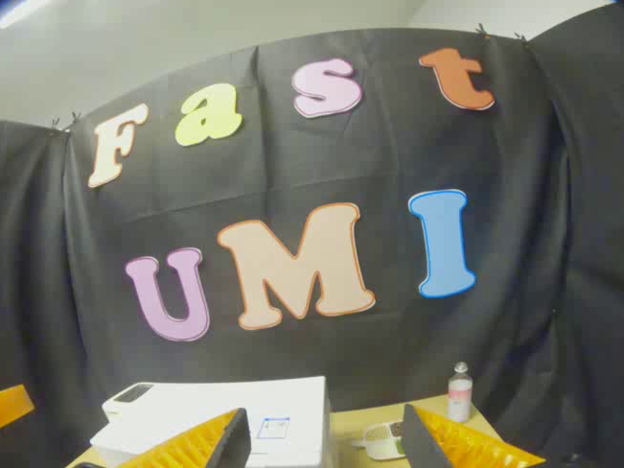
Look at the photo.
depth of the point at (342, 89): 78 centimeters
the point at (177, 142) z-depth: 84 centimeters
measured distance the point at (61, 236) to the point at (279, 271): 86 centimeters
the point at (279, 271) depth: 77 centimeters
distance from camera to the point at (373, 322): 75 centimeters
camera depth of the point at (61, 236): 86 centimeters
